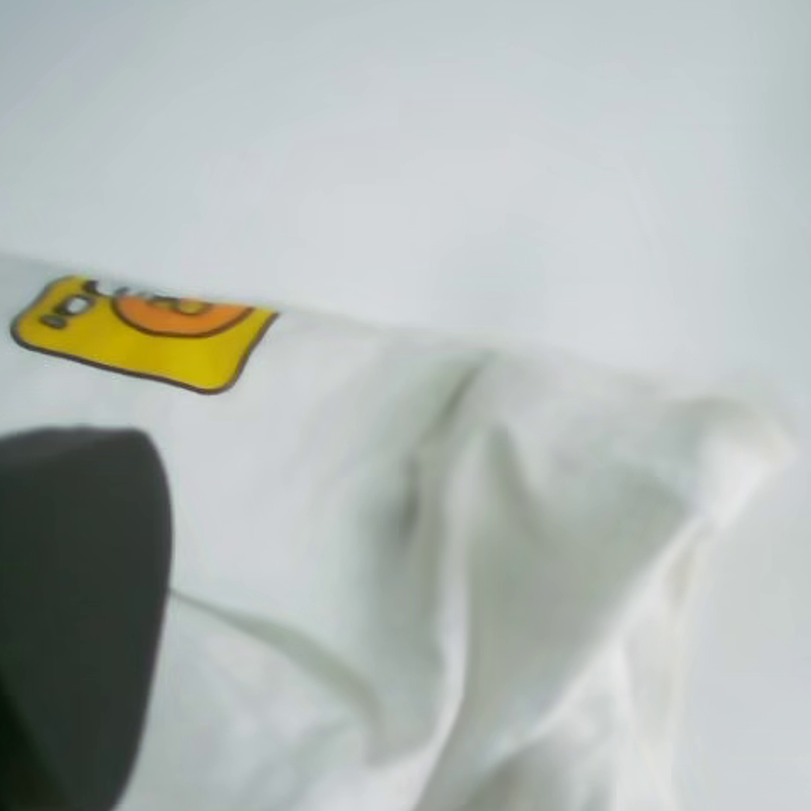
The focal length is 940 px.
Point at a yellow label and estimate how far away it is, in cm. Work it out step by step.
Pixel: (145, 333)
Edge pixels: (17, 315), (251, 354)
Span in the image = √((251 - 17)² + (354 - 315)²) = 237 px
Physical span ≈ 7.9 cm
Distance = focal length · physical span / span in the image = 940 · 7.9 / 237 = 31.3 cm
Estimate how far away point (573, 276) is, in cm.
30.1
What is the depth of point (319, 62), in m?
0.322
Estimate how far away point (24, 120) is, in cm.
32.2
